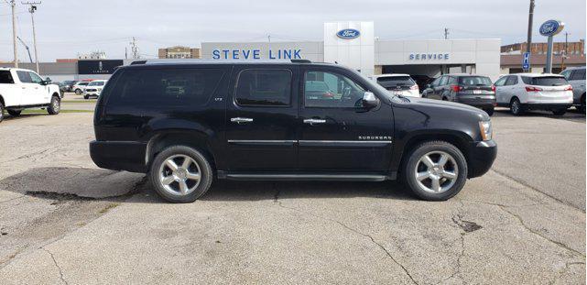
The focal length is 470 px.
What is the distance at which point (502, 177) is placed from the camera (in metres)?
7.29

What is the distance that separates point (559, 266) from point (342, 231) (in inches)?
75.6

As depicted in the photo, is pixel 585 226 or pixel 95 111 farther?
pixel 95 111

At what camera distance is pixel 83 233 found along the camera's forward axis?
4.83 metres

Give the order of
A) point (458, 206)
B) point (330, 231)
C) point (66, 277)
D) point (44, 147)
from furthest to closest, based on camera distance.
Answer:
point (44, 147), point (458, 206), point (330, 231), point (66, 277)

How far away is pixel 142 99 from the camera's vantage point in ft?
19.3

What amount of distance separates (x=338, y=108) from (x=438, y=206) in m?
1.68

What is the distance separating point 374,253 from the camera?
4211 mm

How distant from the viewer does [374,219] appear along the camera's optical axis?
203 inches

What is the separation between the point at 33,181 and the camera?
7.21 m

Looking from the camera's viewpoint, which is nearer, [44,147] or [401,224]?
[401,224]

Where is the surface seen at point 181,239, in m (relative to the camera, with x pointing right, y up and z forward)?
(-1.09, -0.95, 4.62)

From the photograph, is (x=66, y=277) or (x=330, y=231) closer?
(x=66, y=277)

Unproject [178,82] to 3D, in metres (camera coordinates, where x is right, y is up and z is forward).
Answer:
(-1.44, 0.74, 5.91)

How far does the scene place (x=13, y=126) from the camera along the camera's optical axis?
15.1m

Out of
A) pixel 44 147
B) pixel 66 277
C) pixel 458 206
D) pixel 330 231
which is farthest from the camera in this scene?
pixel 44 147

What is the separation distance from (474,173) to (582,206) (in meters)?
1.25

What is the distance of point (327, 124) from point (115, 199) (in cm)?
295

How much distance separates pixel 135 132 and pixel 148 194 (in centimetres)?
98

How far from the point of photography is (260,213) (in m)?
5.39

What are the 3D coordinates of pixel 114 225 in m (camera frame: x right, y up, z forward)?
(-1.92, -0.89, 5.06)

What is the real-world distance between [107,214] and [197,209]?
40.2 inches

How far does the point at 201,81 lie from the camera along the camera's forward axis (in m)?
5.91
